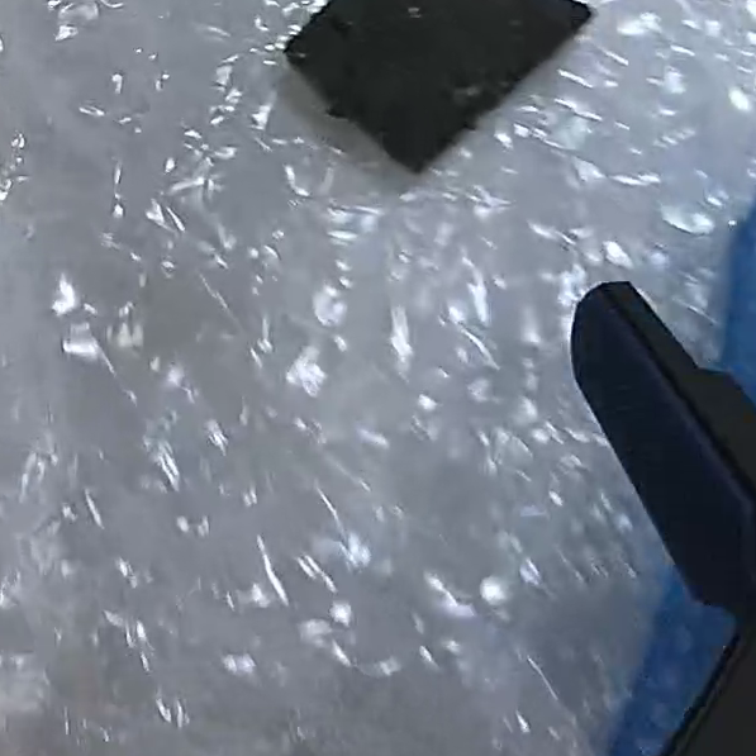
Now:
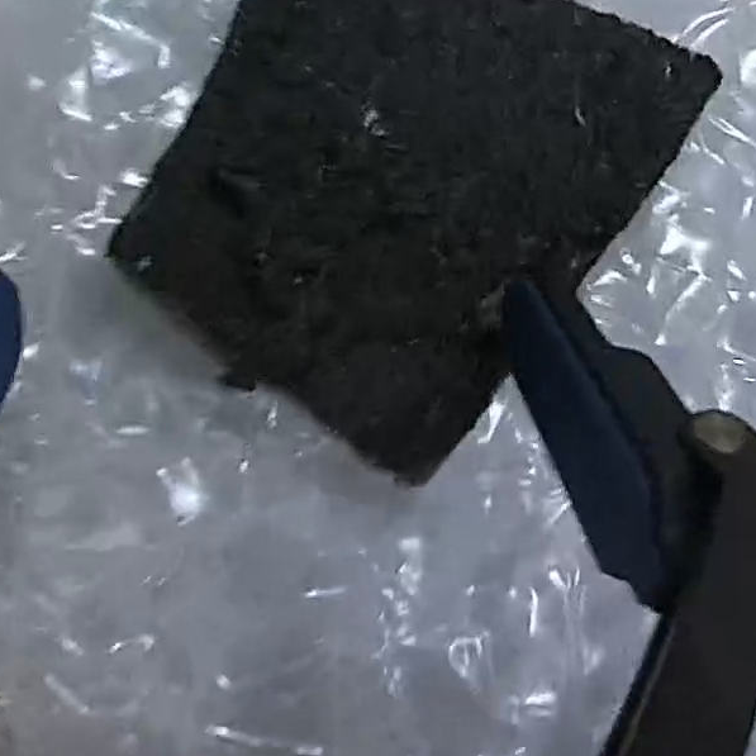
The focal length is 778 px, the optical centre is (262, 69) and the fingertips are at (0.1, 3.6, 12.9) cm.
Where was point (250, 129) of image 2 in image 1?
[355, 4]
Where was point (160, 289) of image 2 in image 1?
[305, 69]
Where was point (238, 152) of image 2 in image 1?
[349, 12]
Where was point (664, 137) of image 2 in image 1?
[556, 35]
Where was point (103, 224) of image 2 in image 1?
[279, 48]
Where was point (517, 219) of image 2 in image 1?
[478, 60]
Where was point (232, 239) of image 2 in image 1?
[342, 48]
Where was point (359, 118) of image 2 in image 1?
[408, 9]
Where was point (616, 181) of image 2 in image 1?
[528, 51]
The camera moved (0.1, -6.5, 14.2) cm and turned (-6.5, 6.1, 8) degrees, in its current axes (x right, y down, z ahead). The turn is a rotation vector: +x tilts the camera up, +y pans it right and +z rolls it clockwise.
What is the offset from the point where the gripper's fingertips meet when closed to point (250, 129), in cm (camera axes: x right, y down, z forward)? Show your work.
In image 1: (355, 4)
Lens distortion: small
With the camera's turn undone = (355, 4) rotated by (6.5, -6.1, -8) degrees = (257, -92)
Shift in y = -92 − 129 = -221 px
Pixels from centre = -92 − 69 = -161 px
Depth = (focal length × move down − pixels from centre × move ahead) / shift = (778 × (-6.5) − (-161) × 14.2) / (-221) = (-5057 − (-2286.2)) / (-221) = -2770.8 / (-221) = 12.5 cm
Right of the camera = (x − centre x) × depth / focal length = (250 − 262) × 12.5 / 778 = -0.2 cm
Down from the camera = (y − centre y) × depth / focal length = (129 − 69) × 12.5 / 778 = 1.0 cm
From the fingertips = (right, down, depth) − fingertips = (-0.2, 1.0, 12.5) − (0.1, 3.6, 12.9) = (-0.3, -2.6, -0.4) cm
Between the fingers? no
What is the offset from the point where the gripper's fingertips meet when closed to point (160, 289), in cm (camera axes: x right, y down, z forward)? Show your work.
In image 1: (305, 69)
Lens distortion: small
With the camera's turn undone = (305, 69) rotated by (6.5, -6.1, -8) degrees = (216, -20)
Shift in y = -20 − 289 = -309 px
Pixels from centre = -20 − 69 = -89 px
Depth = (focal length × move down − pixels from centre × move ahead) / shift = (778 × (-6.5) − (-89) × 14.2) / (-309) = (-5057 − (-1263.8)) / (-309) = -3793.2 / (-309) = 12.3 cm
Right of the camera = (x − centre x) × depth / focal length = (160 − 262) × 12.3 / 778 = -1.6 cm
Down from the camera = (y − centre y) × depth / focal length = (289 − 69) × 12.3 / 778 = 3.5 cm
From the fingertips = (right, down, depth) − fingertips = (-1.6, 3.5, 12.3) − (0.1, 3.6, 12.9) = (-1.7, -0.1, -0.6) cm
Between the fingers? yes
